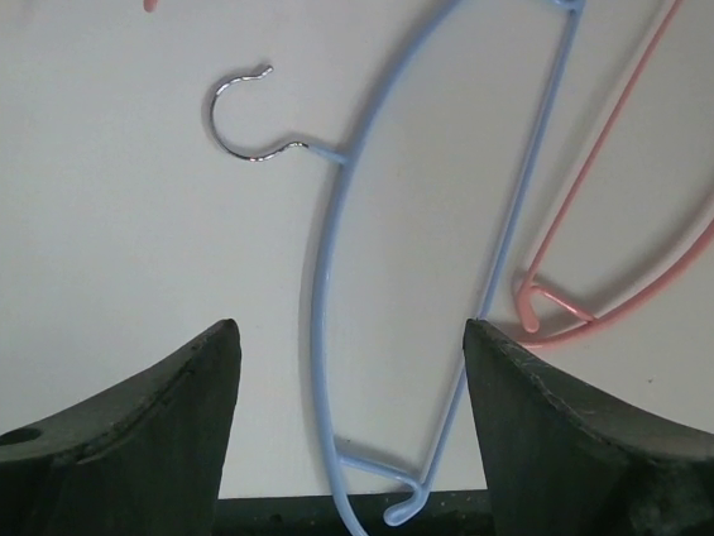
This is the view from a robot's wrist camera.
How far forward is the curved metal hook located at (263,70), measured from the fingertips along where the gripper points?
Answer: ~199 millimeters
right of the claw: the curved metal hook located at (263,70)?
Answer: nope
